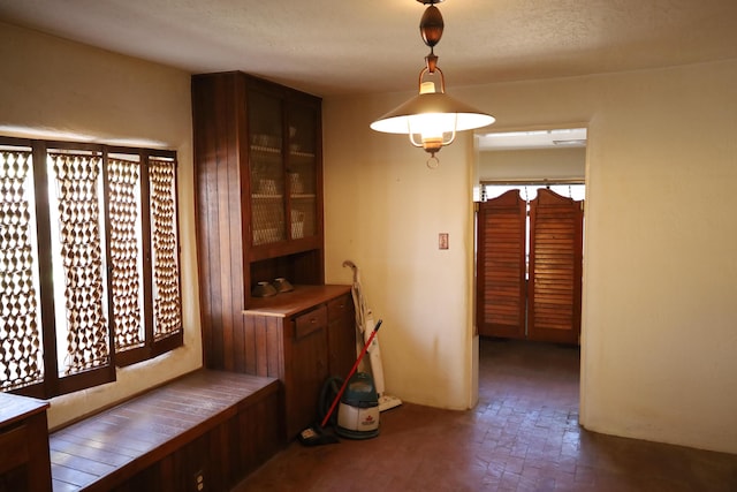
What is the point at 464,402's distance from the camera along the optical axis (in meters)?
3.96

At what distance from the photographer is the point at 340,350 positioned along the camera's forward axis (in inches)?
155

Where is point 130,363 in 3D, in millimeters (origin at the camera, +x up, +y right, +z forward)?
(-654, -1323, 2980)

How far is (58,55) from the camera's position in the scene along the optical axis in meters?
2.55

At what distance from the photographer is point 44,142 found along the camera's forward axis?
251cm

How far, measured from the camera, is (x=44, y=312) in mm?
2506

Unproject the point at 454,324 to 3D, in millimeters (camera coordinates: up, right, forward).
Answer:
(-574, 629, 3930)

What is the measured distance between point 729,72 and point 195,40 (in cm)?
299

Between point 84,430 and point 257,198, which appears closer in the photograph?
point 84,430

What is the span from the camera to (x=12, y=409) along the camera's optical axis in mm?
1817

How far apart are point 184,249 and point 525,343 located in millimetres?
3844

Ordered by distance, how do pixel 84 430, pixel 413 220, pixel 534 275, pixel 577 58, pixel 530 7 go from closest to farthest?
pixel 530 7 → pixel 84 430 → pixel 577 58 → pixel 413 220 → pixel 534 275

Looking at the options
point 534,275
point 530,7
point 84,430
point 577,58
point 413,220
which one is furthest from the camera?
point 534,275

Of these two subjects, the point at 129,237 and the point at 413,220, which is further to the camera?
the point at 413,220

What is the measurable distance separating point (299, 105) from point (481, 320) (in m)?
3.09

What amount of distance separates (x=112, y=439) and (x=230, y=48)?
1968 mm

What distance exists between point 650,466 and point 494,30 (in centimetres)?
260

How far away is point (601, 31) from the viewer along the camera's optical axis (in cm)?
252

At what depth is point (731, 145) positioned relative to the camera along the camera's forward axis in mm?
3158

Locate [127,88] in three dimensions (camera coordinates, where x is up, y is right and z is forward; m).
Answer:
(0.86, -1.31, 2.92)

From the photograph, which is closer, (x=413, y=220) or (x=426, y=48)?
(x=426, y=48)

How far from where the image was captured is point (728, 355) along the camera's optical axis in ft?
10.7

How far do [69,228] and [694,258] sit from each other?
3.53 metres
